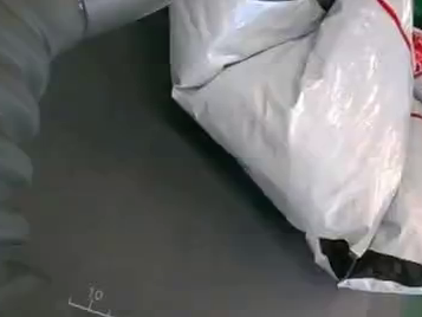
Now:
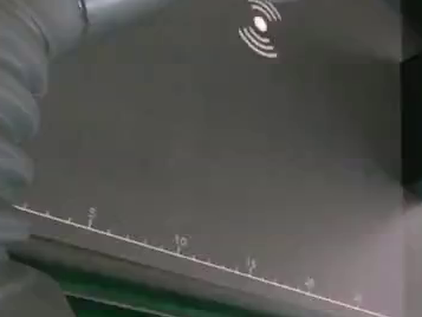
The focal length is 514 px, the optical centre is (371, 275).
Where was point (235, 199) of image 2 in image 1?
[176, 252]
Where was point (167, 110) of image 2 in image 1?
[108, 149]
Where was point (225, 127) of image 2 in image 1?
[177, 172]
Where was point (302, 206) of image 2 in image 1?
[256, 264]
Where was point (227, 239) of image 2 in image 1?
[157, 297]
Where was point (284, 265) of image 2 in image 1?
out of view
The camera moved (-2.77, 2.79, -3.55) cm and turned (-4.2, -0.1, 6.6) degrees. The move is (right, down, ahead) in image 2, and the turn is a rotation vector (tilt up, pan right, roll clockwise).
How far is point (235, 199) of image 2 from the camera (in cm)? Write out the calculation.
In image 1: (176, 252)
Lens distortion: small
With the camera's turn undone = (176, 252) rotated by (4.2, 0.1, -6.6) degrees = (173, 237)
Shift in x = 173 − 235 = -62 px
Pixels from centre = 173 − 371 = -198 px
Depth = (focal length × move right − pixels from centre × move ahead) / shift = (514 × (-2.77) − (-198) × (-3.55)) / (-62) = (-1423.78 − 702.9) / (-62) = -2126.68 / (-62) = 34.3 cm
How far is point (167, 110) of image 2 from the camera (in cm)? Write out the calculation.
In image 1: (108, 149)
Lens distortion: small
With the camera's turn undone = (108, 149) rotated by (4.2, 0.1, -6.6) degrees = (89, 140)
Shift in x = 89 − 167 = -78 px
Pixels from centre = 89 − 371 = -282 px
Depth = (focal length × move right − pixels from centre × move ahead) / shift = (514 × (-2.77) − (-282) × (-3.55)) / (-78) = (-1423.78 − 1001.1) / (-78) = -2424.88 / (-78) = 31.1 cm
